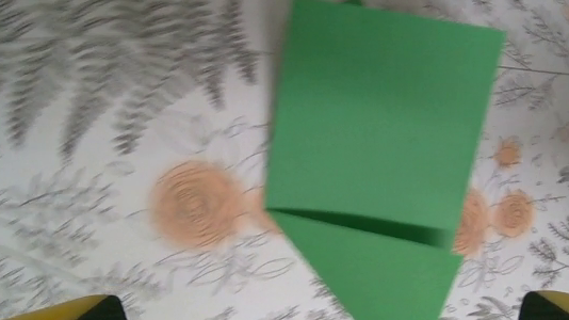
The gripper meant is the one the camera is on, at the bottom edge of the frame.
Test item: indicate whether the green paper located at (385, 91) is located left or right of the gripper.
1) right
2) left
1)
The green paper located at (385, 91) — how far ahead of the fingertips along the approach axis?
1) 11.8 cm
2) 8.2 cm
1)
